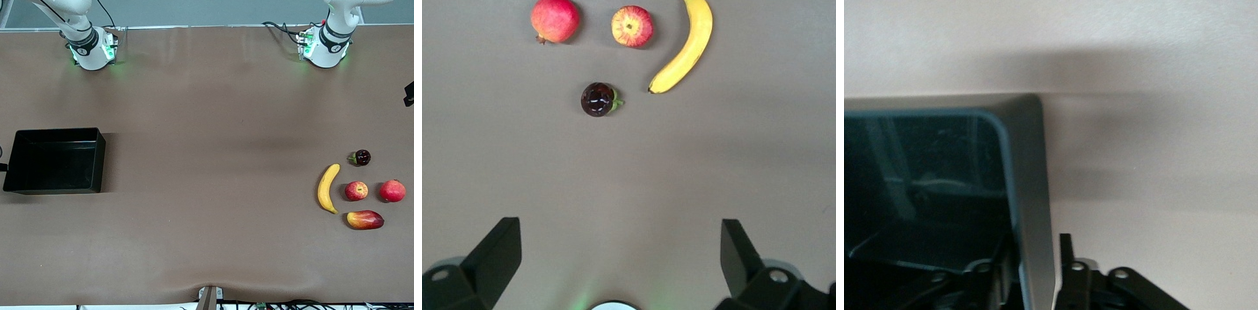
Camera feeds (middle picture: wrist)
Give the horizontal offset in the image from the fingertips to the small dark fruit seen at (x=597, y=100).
Measured left/right from the fingertips, the small dark fruit seen at (x=597, y=100) sits 0.068 metres left.
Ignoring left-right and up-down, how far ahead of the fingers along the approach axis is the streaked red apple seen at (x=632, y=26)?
Counting only the direction the gripper points, the streaked red apple seen at (x=632, y=26) is ahead of the jaw tips by 0.401 metres.
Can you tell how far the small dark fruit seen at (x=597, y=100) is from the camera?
The small dark fruit seen at (x=597, y=100) sits 0.592 metres from the camera.
